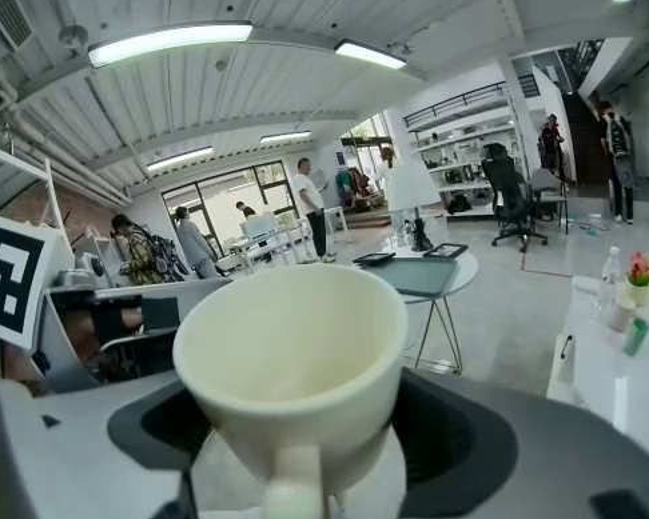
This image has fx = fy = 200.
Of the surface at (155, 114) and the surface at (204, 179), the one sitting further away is the surface at (204, 179).
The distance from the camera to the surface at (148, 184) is 3.40 meters.
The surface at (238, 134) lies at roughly 3.41 meters from the camera.
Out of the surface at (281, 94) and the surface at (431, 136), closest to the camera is the surface at (281, 94).
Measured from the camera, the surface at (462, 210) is 3.25 meters away.
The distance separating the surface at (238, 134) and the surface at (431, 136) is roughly 3.68 meters.
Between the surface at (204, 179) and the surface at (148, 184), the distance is 1.33 meters.
